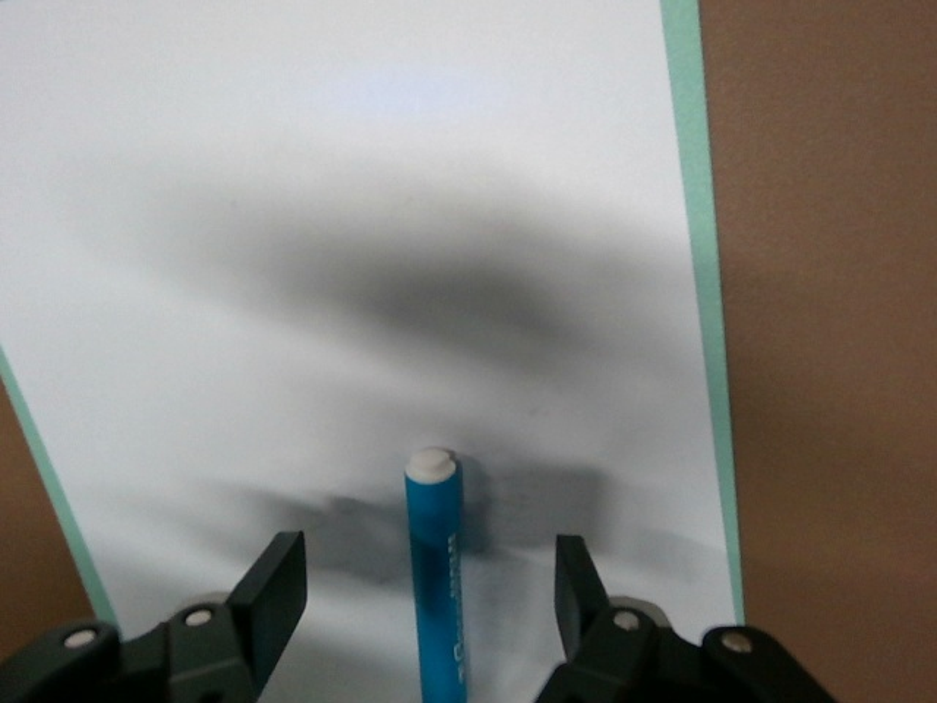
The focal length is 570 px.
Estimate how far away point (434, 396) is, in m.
0.173
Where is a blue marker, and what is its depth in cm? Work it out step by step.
Location: (437, 573)
Opposite edges: (413, 576), (460, 575)
Size in pixels = sqrt((460 - 413)^2 + (576 - 575)^2) = 47 px
Physical size: about 1.5 cm
Distance from the camera = focal length * physical size / size in pixels = 570 * 1.5 / 47 = 18.2 cm
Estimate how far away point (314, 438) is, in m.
0.178
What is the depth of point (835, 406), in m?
0.171
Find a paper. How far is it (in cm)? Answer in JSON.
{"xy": [366, 221], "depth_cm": 16.1}
